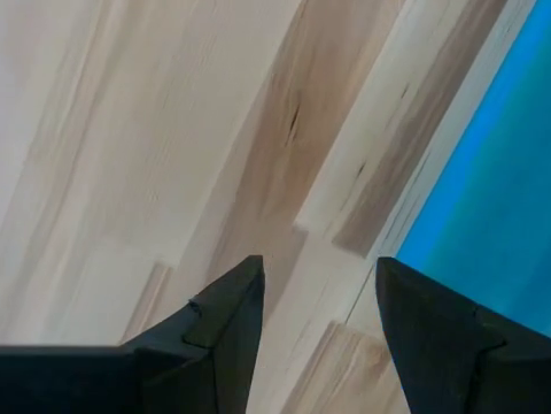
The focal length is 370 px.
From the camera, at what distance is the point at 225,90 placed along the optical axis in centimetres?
18.5

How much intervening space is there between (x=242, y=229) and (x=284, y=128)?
57 mm

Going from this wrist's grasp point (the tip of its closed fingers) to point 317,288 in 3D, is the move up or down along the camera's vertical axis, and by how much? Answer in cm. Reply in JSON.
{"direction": "down", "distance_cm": 2.5}

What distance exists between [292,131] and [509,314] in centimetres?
16.5

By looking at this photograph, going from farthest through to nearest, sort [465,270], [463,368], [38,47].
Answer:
[465,270] → [38,47] → [463,368]

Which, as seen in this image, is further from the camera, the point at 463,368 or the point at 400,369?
the point at 400,369

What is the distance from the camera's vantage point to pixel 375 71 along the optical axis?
184mm

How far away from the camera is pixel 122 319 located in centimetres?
20.8

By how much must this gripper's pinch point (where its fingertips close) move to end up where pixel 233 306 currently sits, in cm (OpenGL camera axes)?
(-2.3, 0.1, 3.6)

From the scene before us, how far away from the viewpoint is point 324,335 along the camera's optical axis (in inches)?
8.37

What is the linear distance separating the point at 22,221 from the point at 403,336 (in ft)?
0.643

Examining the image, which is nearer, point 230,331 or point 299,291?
point 230,331

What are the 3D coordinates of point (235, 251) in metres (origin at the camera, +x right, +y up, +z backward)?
(-0.021, -0.024, -0.201)

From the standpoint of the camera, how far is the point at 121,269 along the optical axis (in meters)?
0.202

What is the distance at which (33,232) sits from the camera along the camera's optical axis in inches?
7.76

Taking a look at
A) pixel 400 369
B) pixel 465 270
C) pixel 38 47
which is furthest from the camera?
pixel 465 270

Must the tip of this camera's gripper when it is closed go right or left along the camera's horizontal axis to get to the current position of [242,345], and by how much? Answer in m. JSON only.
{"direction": "left", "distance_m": 0.022}

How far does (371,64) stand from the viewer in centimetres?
18.3

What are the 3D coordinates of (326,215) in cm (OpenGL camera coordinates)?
(2.8, -0.5, -19.8)

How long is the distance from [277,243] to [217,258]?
3.3 centimetres

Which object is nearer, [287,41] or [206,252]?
[287,41]

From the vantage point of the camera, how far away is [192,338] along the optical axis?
0.061 meters

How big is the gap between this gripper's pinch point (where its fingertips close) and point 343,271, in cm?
10.0

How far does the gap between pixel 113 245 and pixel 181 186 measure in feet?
0.160

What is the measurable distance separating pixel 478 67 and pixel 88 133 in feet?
0.651

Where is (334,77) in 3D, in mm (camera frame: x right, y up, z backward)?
(30, 64, -184)

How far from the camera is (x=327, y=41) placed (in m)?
0.181
